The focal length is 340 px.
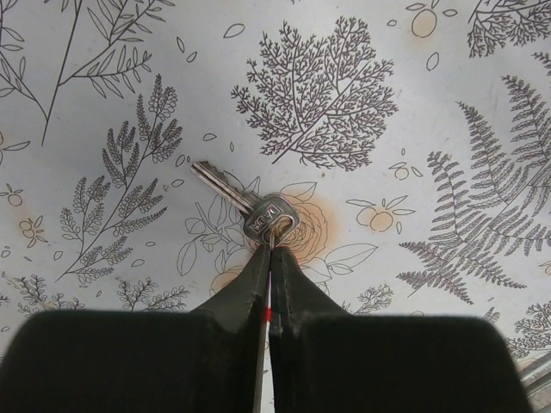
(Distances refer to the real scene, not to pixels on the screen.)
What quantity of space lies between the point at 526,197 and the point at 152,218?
0.563 ft

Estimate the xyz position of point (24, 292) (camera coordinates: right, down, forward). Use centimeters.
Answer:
(-12.7, 4.1, 16.6)

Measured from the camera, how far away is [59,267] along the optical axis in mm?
160

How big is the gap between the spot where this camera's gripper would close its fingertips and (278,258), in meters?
0.03

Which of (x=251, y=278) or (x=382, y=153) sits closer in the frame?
(x=251, y=278)

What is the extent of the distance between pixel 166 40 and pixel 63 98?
0.152 feet

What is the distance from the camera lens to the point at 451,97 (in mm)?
132

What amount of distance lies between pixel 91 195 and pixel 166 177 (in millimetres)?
34

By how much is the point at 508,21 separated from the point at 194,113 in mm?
121

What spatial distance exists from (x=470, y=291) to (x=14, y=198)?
0.23 m

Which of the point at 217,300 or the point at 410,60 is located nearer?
the point at 217,300

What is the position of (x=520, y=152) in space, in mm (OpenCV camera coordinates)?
(105, -25, 143)

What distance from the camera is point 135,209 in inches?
5.82

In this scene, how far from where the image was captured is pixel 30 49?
0.388ft

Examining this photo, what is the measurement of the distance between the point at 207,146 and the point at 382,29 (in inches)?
3.11

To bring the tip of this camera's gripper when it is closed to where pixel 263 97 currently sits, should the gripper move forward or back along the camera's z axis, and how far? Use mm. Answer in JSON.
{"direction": "back", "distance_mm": 20}

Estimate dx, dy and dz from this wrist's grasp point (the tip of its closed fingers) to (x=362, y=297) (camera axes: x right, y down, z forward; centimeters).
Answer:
(4.8, 2.7, 2.6)

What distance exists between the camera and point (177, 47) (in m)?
0.12

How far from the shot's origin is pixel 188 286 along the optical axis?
0.17 m

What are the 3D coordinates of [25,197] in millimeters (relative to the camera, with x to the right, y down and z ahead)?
(-109, -6, 143)

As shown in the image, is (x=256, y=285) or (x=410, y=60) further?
(x=410, y=60)

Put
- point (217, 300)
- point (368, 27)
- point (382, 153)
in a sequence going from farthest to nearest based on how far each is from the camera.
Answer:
1. point (382, 153)
2. point (368, 27)
3. point (217, 300)

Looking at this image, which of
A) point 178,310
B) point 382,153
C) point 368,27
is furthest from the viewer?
point 178,310

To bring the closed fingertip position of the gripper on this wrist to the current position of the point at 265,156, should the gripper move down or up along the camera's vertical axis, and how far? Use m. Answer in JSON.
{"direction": "up", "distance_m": 0.041}

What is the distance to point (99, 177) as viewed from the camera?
14.0cm

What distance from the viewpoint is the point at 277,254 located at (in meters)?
0.13

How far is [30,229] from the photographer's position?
0.15 metres
